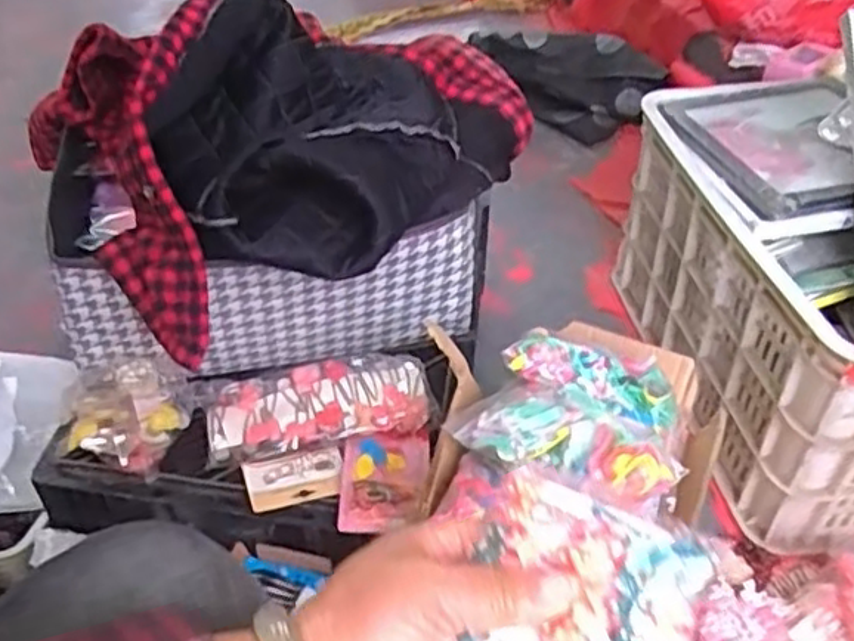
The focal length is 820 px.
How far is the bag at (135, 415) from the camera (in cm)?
78.8
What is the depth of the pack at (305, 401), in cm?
80.3
